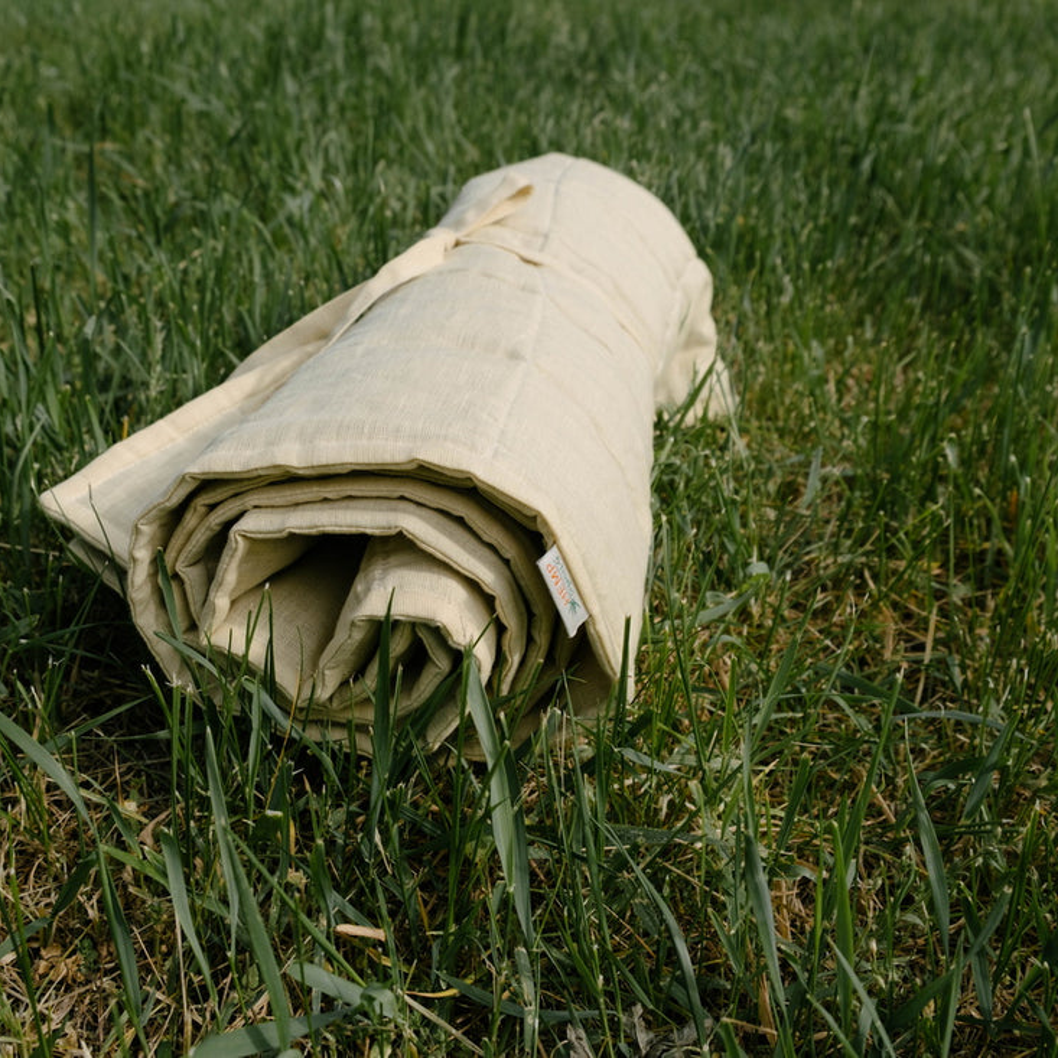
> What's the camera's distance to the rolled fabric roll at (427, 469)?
about 749 millimeters
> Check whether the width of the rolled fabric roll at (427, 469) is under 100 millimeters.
no
